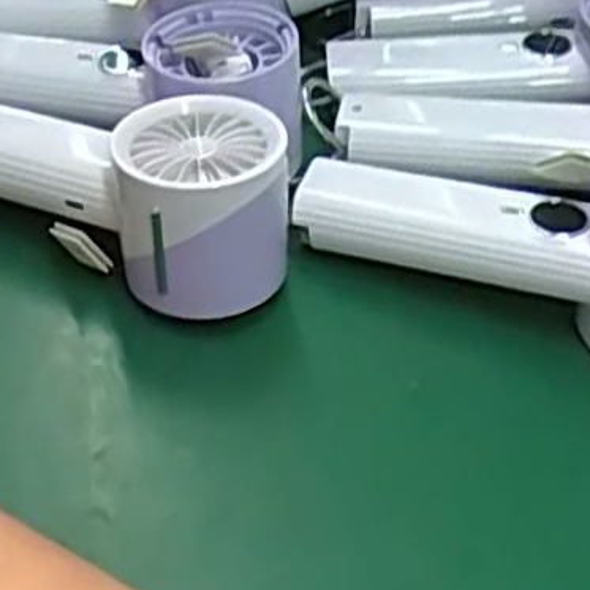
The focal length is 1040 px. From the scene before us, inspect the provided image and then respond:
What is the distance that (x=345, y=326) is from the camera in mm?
390

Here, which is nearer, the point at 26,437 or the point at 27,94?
the point at 26,437

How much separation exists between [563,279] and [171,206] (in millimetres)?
148

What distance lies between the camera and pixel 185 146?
369mm

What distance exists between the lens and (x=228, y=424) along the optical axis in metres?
0.361

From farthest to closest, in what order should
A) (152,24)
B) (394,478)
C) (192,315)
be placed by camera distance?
(152,24), (192,315), (394,478)

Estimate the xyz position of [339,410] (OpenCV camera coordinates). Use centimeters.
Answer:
(1.5, 3.9, 35.8)

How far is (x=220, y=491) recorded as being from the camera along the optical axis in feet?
1.129

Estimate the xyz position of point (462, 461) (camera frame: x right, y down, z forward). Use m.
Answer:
(0.056, 0.056, 0.357)

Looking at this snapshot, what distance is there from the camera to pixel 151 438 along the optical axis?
358 millimetres

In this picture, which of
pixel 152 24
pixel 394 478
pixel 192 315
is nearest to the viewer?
pixel 394 478

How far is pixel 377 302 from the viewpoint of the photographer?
41.0 centimetres

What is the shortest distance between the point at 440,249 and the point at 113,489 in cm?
15.3

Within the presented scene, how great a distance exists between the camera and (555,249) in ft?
1.269

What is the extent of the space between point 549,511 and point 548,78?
0.207 m

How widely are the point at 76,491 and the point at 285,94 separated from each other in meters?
0.178

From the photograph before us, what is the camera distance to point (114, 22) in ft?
1.464

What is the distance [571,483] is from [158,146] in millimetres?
185

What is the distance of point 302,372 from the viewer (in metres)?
0.369

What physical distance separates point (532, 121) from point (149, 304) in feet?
0.607

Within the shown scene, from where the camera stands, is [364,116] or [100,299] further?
[364,116]

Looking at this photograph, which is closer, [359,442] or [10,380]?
[359,442]

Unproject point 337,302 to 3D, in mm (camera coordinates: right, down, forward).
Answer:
(16, 3, 403)
